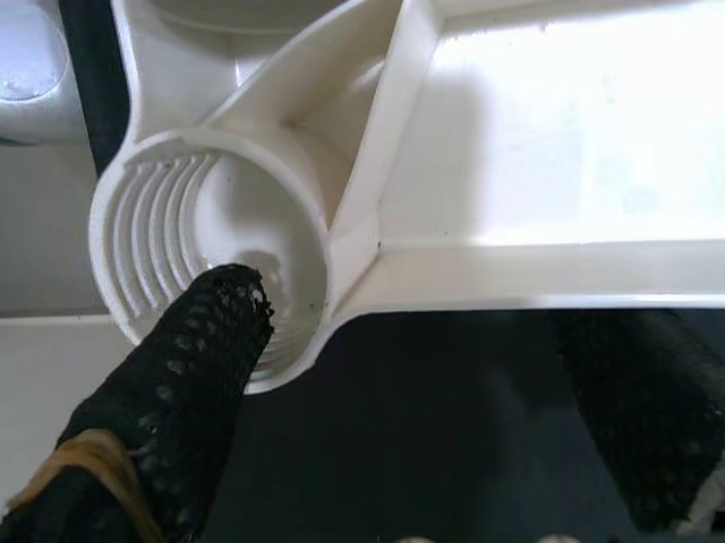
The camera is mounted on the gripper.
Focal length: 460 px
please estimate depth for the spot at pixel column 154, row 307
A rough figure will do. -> The spot at pixel column 154, row 307 has a depth from the camera of 0.11 m.
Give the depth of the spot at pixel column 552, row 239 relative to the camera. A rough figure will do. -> The depth at the spot at pixel column 552, row 239 is 0.12 m.
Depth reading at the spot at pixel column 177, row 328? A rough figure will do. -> In camera coordinates, the spot at pixel column 177, row 328 has a depth of 0.07 m.
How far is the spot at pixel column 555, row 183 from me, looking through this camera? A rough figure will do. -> Seen from the camera, the spot at pixel column 555, row 183 lies at a depth of 0.12 m.
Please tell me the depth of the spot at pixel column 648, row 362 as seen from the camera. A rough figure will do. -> The spot at pixel column 648, row 362 has a depth from the camera of 0.07 m.
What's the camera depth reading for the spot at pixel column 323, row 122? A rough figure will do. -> The camera sees the spot at pixel column 323, row 122 at a depth of 0.13 m.
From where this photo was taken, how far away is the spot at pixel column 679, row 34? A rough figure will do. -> The distance from the camera to the spot at pixel column 679, row 34 is 0.11 m.
